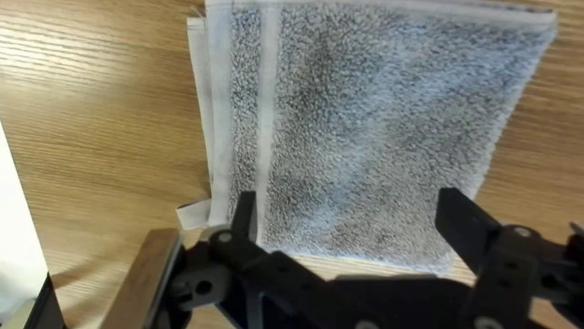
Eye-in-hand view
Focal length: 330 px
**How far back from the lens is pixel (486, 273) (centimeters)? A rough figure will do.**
Depth: 9 cm.

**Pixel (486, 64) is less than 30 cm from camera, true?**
yep

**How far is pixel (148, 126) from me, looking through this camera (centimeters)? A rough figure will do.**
It's 24 cm away.

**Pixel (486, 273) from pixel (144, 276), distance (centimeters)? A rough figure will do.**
Estimated: 9 cm.

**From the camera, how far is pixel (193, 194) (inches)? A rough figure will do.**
It's roughly 10 in from the lens.

